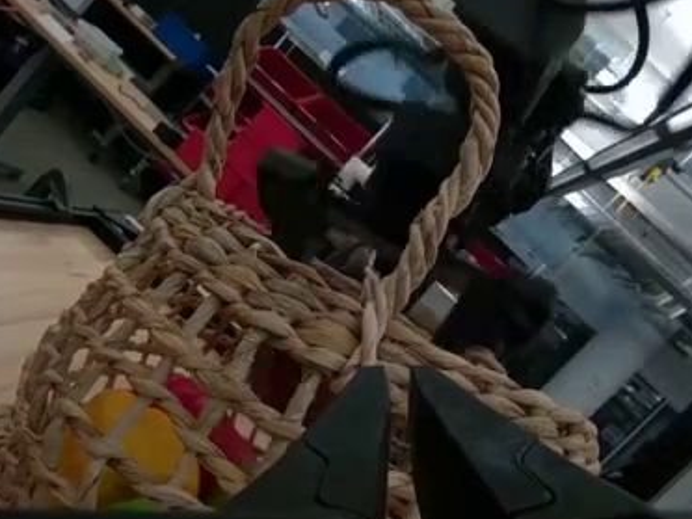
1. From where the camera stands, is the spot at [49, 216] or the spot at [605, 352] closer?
The spot at [49, 216]
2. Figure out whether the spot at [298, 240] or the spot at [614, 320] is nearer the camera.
The spot at [298, 240]
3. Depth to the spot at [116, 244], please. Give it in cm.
79.1cm
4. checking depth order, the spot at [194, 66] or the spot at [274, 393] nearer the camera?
The spot at [274, 393]
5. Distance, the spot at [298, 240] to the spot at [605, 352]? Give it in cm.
447.0cm
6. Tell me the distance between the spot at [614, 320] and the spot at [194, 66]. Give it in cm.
371.6cm
